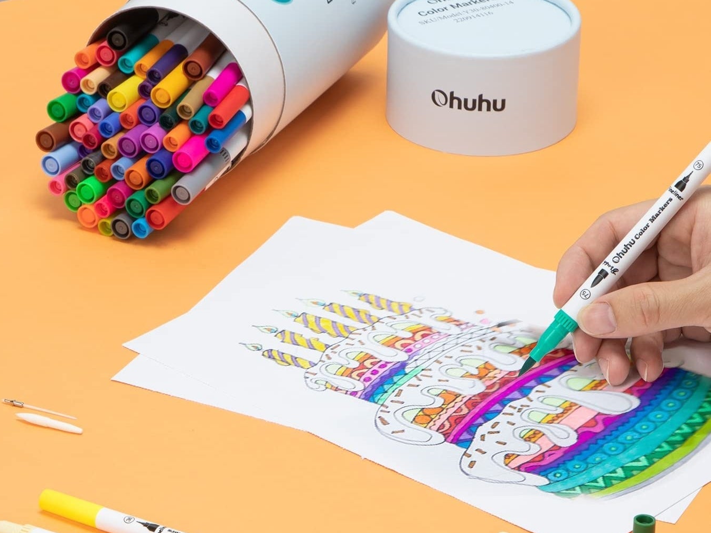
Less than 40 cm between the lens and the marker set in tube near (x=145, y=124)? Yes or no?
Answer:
No.
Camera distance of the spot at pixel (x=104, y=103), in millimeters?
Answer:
887 mm, roughly.
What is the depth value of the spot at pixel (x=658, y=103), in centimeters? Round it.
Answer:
That's 102 cm.
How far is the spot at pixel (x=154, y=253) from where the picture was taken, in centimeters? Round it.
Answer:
About 89 cm from the camera.
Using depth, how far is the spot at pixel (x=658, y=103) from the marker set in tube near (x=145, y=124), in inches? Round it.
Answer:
13 in or so.
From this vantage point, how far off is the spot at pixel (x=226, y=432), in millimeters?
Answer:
That's 756 mm.
